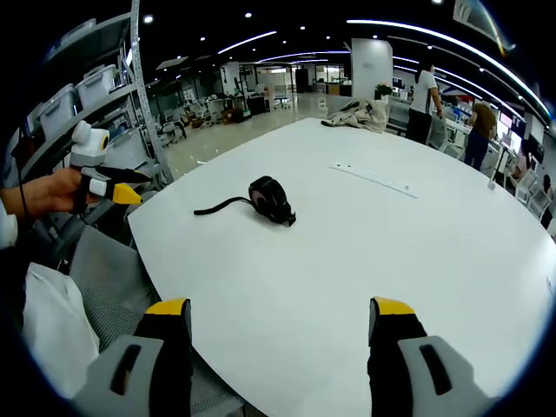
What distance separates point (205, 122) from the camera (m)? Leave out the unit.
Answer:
4.55
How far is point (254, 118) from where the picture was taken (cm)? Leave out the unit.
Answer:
450
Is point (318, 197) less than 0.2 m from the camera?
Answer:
no
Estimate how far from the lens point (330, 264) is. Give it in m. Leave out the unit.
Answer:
0.31
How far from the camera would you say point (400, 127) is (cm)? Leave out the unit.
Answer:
221
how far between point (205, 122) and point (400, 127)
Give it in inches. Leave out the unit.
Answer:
193
